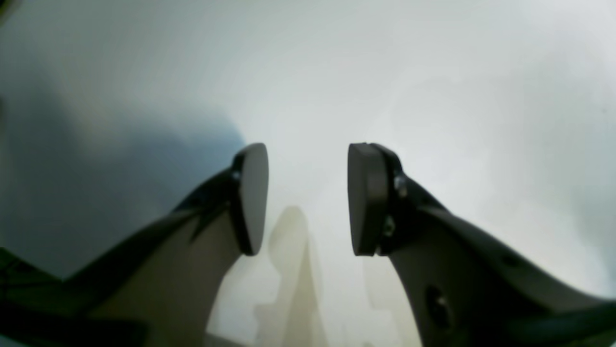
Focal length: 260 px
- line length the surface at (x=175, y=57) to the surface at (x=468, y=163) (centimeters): 27.1
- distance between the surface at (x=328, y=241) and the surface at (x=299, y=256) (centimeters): 2.5
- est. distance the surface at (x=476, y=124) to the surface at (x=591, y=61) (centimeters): 11.0
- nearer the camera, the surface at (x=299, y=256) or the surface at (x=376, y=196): surface at (x=376, y=196)
